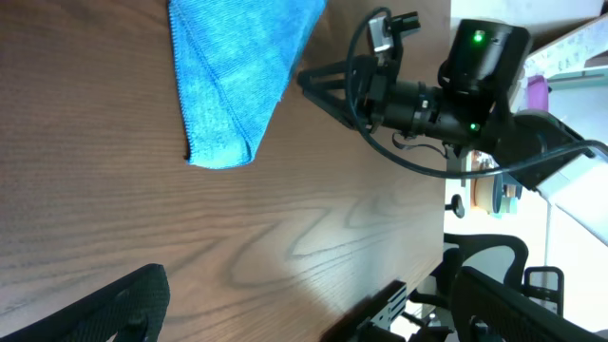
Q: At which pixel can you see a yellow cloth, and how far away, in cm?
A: This photo doesn't show any yellow cloth.
Q: Is pixel 355,13 more remote from the camera than the cloth at 233,81?
A: yes
